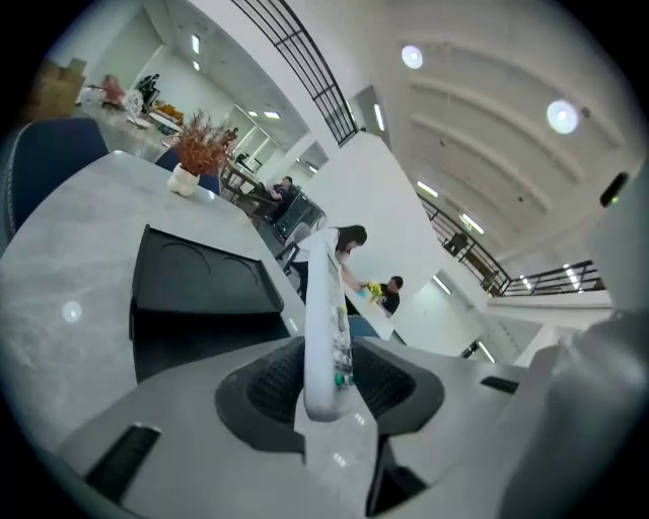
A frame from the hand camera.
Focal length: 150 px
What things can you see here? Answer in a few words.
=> Table, black tray, vase, chairs, people, railings, lights
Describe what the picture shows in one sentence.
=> A tilted fisheye view of a bright indoor space shows a pale table with a black tray and a vase of reddish dried flowers, with people sitting in the background and railings above.
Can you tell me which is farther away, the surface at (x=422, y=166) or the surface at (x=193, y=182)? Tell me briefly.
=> The surface at (x=422, y=166), by depth.
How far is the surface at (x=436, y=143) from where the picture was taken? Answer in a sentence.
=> It's 3.74 m away.
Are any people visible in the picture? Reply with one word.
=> Yes
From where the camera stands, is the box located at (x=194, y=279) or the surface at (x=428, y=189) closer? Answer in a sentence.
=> It looks like the box located at (x=194, y=279) is nearer.
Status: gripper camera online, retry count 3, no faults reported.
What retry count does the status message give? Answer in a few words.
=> 3 retries
